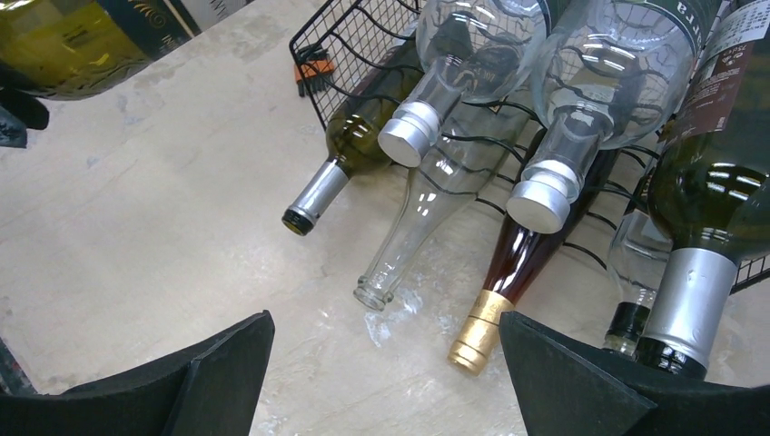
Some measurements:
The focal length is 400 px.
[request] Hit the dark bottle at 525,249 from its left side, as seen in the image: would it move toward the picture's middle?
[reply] no
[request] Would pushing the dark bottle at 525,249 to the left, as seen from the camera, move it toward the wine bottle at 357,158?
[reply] yes
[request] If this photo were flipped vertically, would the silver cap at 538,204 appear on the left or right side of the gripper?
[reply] right
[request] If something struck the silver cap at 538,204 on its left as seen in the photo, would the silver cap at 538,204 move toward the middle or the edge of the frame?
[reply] the edge
